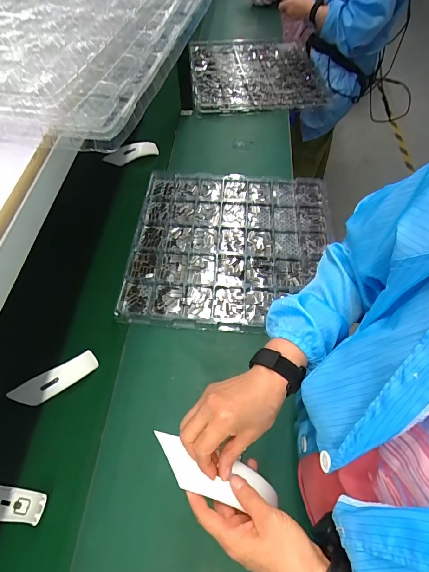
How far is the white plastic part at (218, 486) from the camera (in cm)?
38.6
